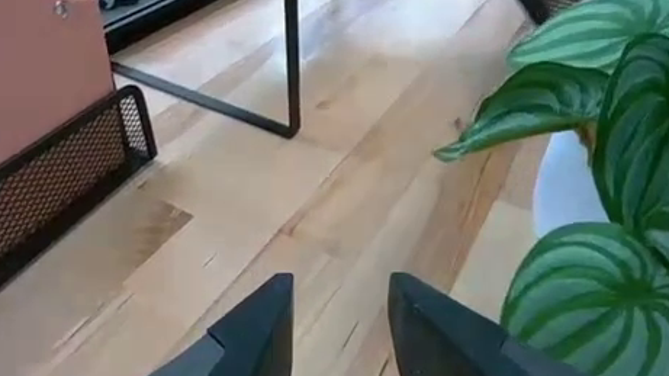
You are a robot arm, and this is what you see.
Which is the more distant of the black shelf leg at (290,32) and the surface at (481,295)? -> the black shelf leg at (290,32)
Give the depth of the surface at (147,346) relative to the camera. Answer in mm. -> around 201 mm
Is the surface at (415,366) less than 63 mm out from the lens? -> no
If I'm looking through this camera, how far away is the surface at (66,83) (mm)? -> around 215 mm
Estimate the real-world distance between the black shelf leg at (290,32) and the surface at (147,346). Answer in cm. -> around 19.3 cm
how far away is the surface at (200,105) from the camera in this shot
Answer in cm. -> around 34.8 cm
